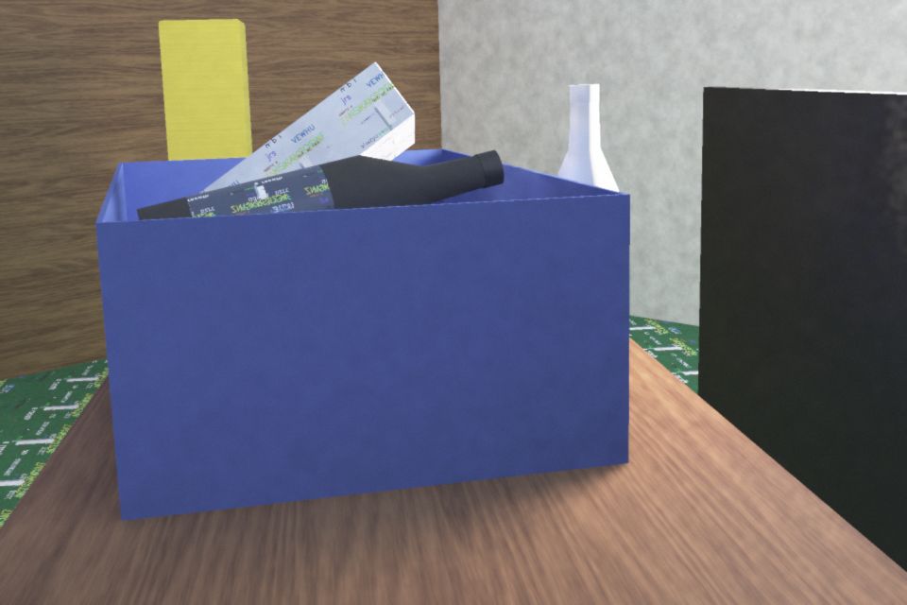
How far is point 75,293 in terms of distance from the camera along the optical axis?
12.791ft

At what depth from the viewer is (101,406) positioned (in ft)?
3.77

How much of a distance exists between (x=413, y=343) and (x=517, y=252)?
4.16 inches

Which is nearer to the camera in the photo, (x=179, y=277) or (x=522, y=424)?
(x=179, y=277)

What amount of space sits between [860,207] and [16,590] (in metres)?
0.84

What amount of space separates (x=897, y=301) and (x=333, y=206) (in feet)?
1.77

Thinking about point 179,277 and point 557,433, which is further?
point 557,433

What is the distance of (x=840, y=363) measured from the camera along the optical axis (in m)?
1.21

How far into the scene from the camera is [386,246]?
86.1 cm

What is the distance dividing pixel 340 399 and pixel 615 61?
12.051ft

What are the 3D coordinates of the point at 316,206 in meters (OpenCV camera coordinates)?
(-0.110, -0.077, 0.923)

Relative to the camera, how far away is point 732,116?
1.49 metres

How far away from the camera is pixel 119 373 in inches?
32.64

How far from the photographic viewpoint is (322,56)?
4528 mm

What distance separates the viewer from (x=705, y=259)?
1.62 m

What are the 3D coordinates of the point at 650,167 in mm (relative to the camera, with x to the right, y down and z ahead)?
(735, -502, 4311)

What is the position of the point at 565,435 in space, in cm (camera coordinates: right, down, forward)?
(9.0, 10.6, 92.6)

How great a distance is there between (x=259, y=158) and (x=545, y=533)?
466 mm

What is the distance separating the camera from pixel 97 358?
3.99 m

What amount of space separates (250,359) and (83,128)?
127.86 inches
